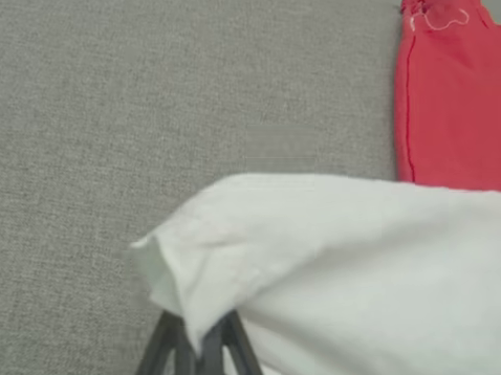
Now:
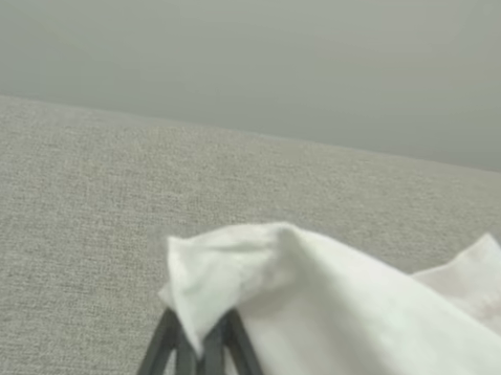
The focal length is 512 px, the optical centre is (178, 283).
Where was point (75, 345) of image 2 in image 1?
[226, 91]
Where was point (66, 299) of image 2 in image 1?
[215, 64]
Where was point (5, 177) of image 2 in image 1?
out of view
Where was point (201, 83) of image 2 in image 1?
out of view
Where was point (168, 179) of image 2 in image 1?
[285, 1]
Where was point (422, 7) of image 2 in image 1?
out of view
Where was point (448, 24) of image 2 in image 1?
out of view
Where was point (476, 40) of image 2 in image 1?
out of view
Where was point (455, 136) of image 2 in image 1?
out of view
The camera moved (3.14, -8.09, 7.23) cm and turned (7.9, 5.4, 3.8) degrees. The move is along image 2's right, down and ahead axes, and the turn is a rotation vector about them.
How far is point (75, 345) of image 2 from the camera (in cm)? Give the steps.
In image 1: (226, 91)
Lens distortion: small
Without the rotation = (226, 91) rotated by (-7.9, -5.4, -3.8) degrees = (167, 167)
Shift in y = 167 − 345 = -178 px
Pixels from centre = 167 − 283 = -116 px
Depth = (focal length × move down − pixels from centre × move ahead) ÷ shift = (512 × (-8.09) − (-116) × 7.23) ÷ (-178) = (-4142.08 − (-838.68)) ÷ (-178) = -3303.4 ÷ (-178) = 18.6 cm
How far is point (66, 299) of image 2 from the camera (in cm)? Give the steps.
In image 1: (215, 64)
Lens distortion: small
Without the rotation = (215, 64) rotated by (-7.9, -5.4, -3.8) degrees = (154, 143)
Shift in y = 143 − 299 = -156 px
Pixels from centre = 143 − 283 = -140 px
Depth = (focal length × move down − pixels from centre × move ahead) ÷ shift = (512 × (-8.09) − (-140) × 7.23) ÷ (-156) = (-4142.08 − (-1012.2)) ÷ (-156) = -3129.88 ÷ (-156) = 20.1 cm
